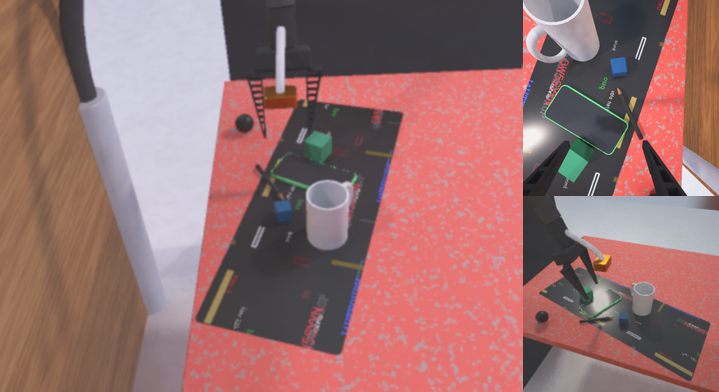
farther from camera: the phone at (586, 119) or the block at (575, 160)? The phone
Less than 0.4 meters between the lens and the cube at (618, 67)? Yes
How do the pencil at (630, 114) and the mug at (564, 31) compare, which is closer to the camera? The mug
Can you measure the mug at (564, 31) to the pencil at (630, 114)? 0.158 meters
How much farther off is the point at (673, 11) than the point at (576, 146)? 0.042 meters
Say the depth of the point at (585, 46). 0.152 meters
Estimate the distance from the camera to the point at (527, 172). 0.183 meters
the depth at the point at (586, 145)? 0.189 meters
